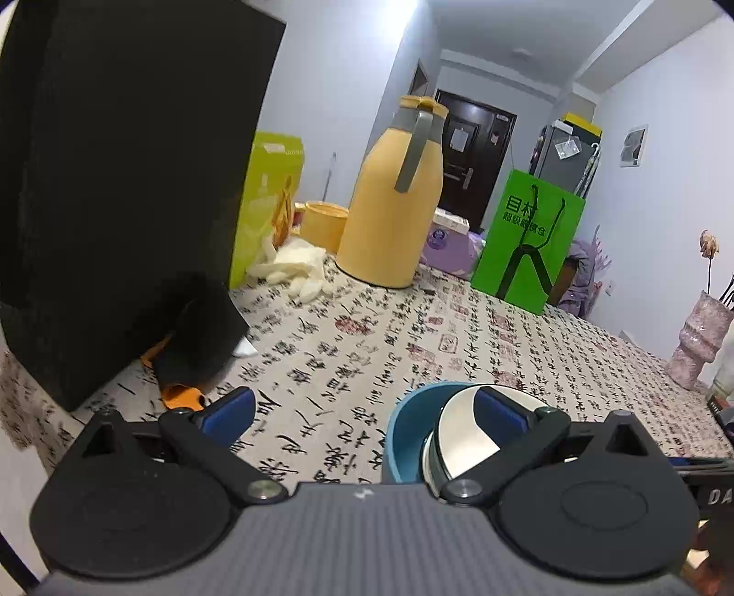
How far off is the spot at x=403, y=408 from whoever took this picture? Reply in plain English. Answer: 21.0cm.
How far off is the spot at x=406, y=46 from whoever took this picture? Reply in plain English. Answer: 245.6cm.
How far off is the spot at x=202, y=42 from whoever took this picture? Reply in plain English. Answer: 18.6cm.
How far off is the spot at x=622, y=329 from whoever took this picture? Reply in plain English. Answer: 151.1cm.
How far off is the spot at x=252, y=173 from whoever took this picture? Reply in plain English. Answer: 36.9cm.
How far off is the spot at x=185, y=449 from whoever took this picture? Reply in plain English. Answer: 7.1cm.
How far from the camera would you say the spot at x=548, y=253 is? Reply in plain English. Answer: That's 64.9cm.
